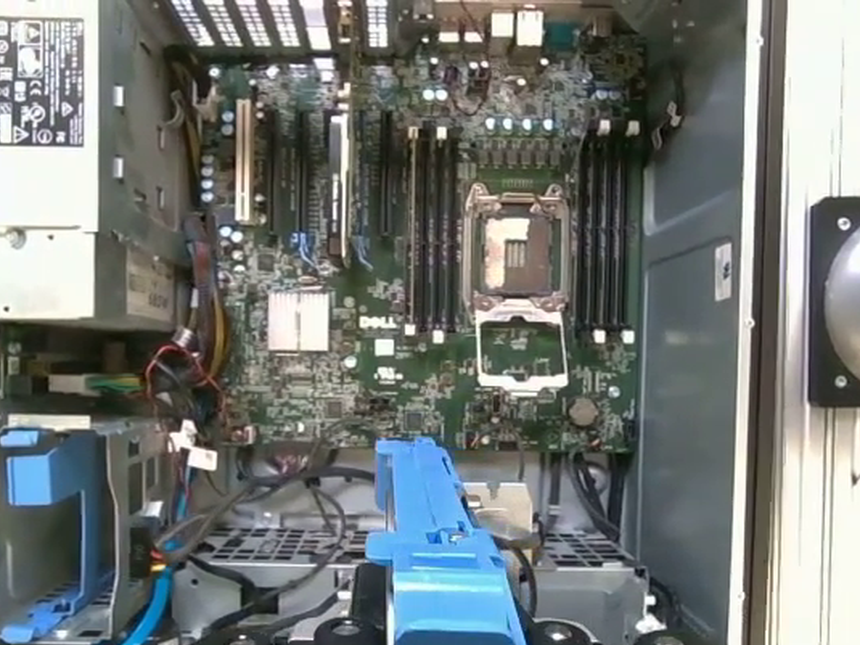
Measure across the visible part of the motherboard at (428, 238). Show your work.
Actual size ≈ 31.0 cm
Edges: (217, 233), (638, 243)
Size in the image = √((638 - 217)² + (243 - 233)²) = 421 px
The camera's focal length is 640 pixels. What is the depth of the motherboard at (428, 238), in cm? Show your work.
Depth = focal length × actual size / size in the image = 640 × 31.0 / 421 = 47.1 cm
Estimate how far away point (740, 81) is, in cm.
33.3
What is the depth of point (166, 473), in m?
0.424
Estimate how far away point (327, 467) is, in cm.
48.4
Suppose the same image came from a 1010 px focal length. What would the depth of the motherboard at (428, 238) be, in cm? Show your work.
Depth = focal length × actual size / size in the image = 1010 × 31.0 / 421 = 74.4 cm
